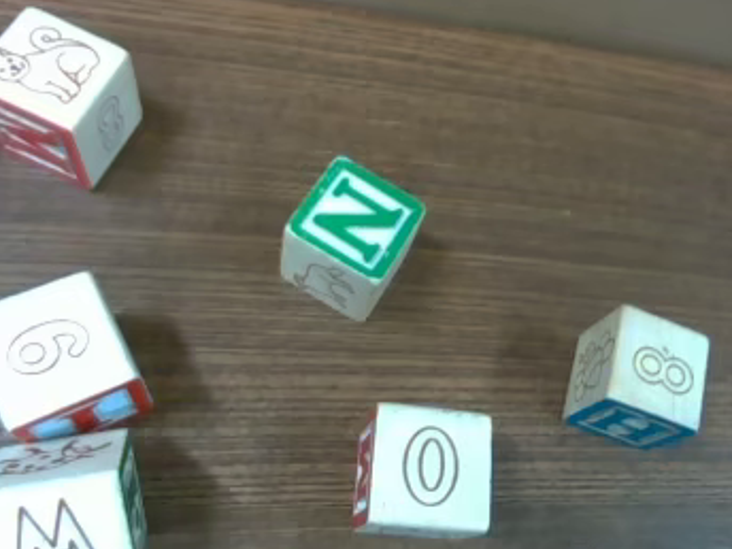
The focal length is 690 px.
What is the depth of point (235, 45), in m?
0.25
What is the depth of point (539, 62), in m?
0.28
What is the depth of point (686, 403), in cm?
20.1
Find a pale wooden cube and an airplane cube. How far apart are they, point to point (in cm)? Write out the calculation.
Pale wooden cube: at (47, 86), depth ≈ 18.9 cm
Airplane cube: at (54, 356), depth ≈ 16.4 cm
Gap in the image plane ≈ 7.6 cm
Depth gap = 18.9 - 16.4 = 2.5 cm
Total distance = sqrt(gap in the image plane^2 + depth gap^2) = sqrt(7.6^2 + 2.5^2) = 8.0 cm
